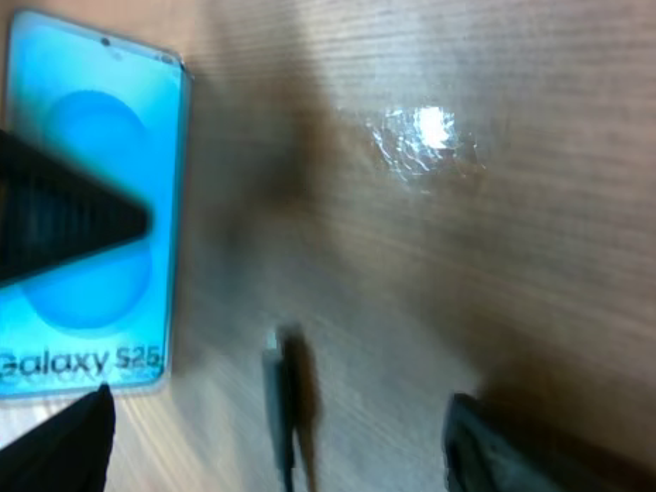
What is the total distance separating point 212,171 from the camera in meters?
0.187

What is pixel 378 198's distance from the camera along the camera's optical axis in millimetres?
124

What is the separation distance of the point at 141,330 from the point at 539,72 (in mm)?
164

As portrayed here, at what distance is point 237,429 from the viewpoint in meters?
0.162

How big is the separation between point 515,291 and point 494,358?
15 mm

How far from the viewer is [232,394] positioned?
0.166 meters

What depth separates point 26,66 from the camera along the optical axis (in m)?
0.149

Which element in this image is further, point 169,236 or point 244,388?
point 169,236

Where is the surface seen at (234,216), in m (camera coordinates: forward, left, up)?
(0.172, 0.036, 0.011)

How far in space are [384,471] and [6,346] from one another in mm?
135

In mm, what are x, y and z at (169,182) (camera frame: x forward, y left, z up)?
(189, 67, 27)

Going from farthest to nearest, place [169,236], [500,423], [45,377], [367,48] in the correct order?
[169,236], [45,377], [367,48], [500,423]

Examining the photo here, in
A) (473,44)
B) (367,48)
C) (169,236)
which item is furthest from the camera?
(169,236)

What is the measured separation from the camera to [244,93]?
0.174 m

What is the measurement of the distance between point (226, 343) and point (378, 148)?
9.3cm

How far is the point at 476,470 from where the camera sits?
3.32 inches

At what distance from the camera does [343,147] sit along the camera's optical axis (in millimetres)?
135

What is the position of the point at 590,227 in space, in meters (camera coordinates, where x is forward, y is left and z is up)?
(0.089, -0.048, 0.003)

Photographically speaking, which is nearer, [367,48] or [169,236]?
[367,48]

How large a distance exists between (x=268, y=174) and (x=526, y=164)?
88mm

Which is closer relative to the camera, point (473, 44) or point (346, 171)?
point (473, 44)

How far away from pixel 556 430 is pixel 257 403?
0.313 feet

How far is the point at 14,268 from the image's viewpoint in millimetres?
137
